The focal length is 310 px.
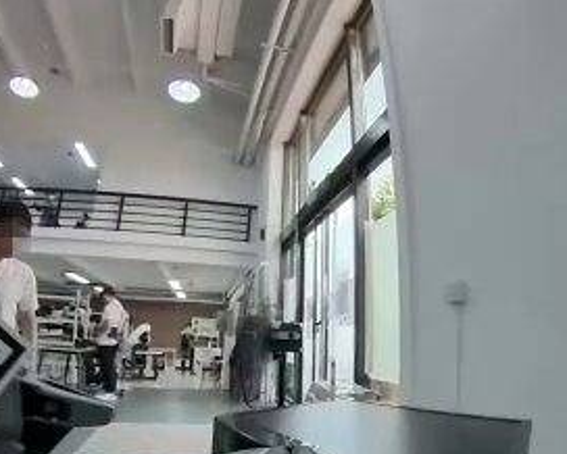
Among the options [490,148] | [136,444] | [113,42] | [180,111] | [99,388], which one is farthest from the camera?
[180,111]

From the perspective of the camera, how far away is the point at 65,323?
481.0cm

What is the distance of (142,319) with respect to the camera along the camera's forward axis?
6.104m

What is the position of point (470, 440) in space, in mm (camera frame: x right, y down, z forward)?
(354, 385, 446)

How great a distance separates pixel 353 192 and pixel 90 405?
108.42 inches

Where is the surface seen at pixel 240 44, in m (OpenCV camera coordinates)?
(-0.683, -2.959, 4.908)

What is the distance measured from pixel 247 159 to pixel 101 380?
475.4 centimetres

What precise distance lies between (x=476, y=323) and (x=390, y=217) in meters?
1.399

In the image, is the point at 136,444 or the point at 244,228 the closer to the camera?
the point at 136,444

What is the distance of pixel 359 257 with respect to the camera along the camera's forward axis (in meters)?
2.573

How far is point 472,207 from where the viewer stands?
1.164 m

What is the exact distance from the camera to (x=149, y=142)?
19.855 ft

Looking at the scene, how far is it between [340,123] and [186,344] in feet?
16.034

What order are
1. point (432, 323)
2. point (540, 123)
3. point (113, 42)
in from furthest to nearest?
point (113, 42) > point (432, 323) > point (540, 123)

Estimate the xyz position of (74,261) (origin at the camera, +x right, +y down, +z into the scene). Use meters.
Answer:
(-4.071, 0.528, 5.497)

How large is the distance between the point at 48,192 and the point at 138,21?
347.0 centimetres

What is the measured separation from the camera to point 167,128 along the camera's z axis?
20.354 feet

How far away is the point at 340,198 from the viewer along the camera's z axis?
10.456ft

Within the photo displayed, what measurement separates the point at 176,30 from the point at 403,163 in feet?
12.358

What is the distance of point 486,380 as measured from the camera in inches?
35.94

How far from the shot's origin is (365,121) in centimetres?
291.1

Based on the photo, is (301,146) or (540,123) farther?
(301,146)

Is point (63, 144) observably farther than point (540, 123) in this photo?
Yes
